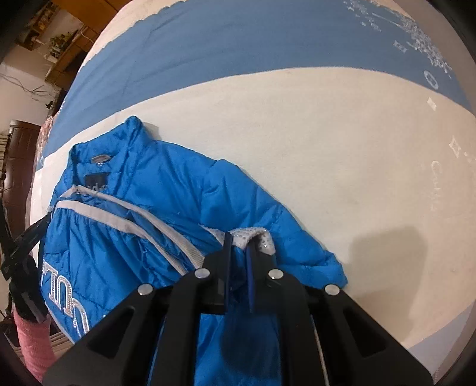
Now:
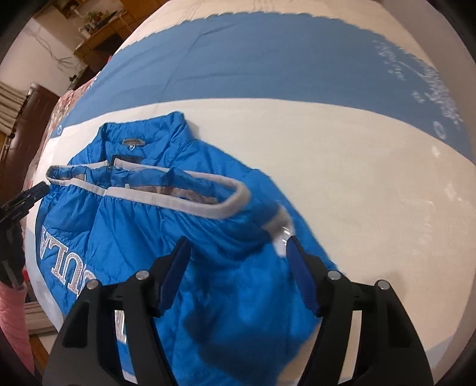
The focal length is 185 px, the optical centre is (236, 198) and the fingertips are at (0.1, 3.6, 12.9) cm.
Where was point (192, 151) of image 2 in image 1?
[151, 155]
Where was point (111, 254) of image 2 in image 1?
[92, 281]
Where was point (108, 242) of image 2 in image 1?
[87, 267]
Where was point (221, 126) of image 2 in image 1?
[179, 120]
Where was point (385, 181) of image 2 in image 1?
[379, 145]
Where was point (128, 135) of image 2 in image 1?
[95, 152]
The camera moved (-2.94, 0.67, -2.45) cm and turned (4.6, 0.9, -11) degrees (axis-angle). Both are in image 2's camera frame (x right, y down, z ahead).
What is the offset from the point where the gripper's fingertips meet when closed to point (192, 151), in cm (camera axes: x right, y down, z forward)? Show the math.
In image 1: (151, 155)
Lens distortion: too large to triangulate
Depth by eye ~ 19.0 cm
Right of the camera ~ -4.7 cm
Down from the camera ~ -5.0 cm
Offset = (right, down, depth) - fingertips = (-4.7, -5.0, 19.0) - (0.1, 3.6, 12.9) = (-4.8, -8.6, 6.1) cm
Between the fingers? no
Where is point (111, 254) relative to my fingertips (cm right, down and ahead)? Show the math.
In image 1: (92, 281)
Lens distortion: too large to triangulate
Depth by eye ~ 15.7 cm
Right of the camera ~ -13.4 cm
Down from the camera ~ 6.1 cm
Offset = (right, down, depth) - fingertips = (-13.4, 6.1, 15.7) - (0.1, 3.6, 12.9) = (-13.5, 2.5, 2.8) cm
Between the fingers? no
